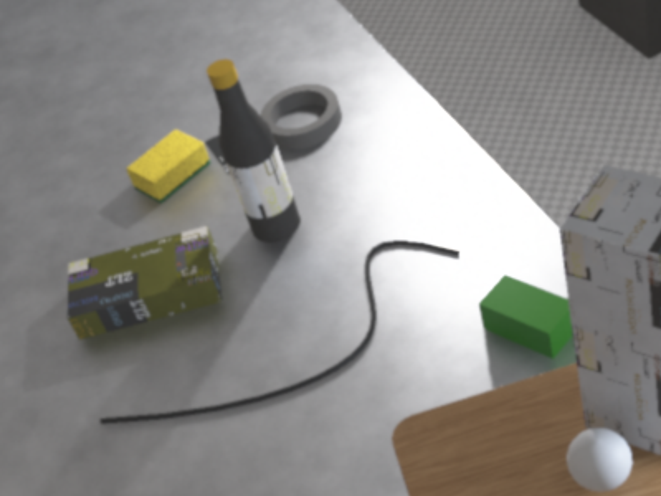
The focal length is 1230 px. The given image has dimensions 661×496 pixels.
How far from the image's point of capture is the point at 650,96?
2790 mm

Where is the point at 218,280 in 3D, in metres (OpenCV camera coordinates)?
(-0.127, 0.037, 1.396)

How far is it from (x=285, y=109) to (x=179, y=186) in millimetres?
177

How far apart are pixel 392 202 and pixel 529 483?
0.618 m

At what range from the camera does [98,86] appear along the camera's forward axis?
69.14 inches

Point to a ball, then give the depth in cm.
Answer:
(599, 460), 81.4 cm

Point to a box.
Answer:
(142, 283)

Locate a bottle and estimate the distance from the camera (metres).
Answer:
(253, 159), 1.346 metres

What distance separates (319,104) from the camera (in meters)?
1.599

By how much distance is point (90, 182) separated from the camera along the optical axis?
1.597 m

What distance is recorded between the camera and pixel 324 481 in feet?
3.837

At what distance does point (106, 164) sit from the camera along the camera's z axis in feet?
5.307

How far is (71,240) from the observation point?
152.0 cm

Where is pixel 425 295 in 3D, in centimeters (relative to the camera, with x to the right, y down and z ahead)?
(10.2, 5.1, 131.5)

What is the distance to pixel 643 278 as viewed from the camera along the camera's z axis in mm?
734
